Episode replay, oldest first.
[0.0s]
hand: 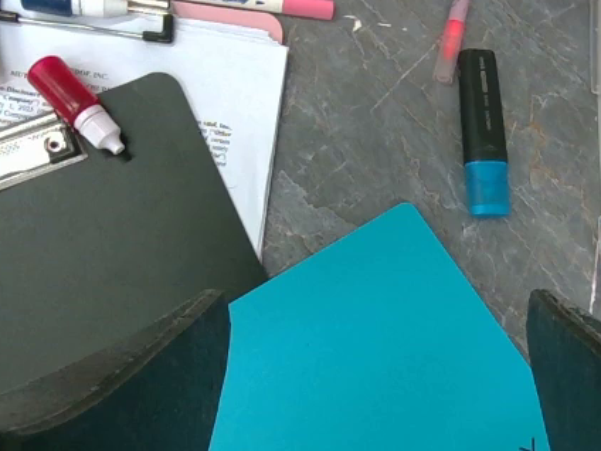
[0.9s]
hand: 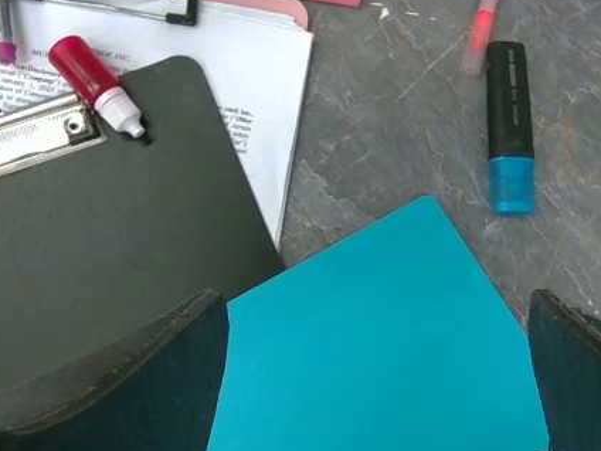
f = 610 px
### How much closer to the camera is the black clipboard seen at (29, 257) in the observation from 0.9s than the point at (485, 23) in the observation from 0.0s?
5.5cm

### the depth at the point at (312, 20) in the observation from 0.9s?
approximately 36.3cm

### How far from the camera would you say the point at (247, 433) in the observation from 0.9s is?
approximately 30.4cm

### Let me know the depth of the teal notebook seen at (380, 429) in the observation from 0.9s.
approximately 30.3cm

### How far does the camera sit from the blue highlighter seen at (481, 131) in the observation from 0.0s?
approximately 35.8cm

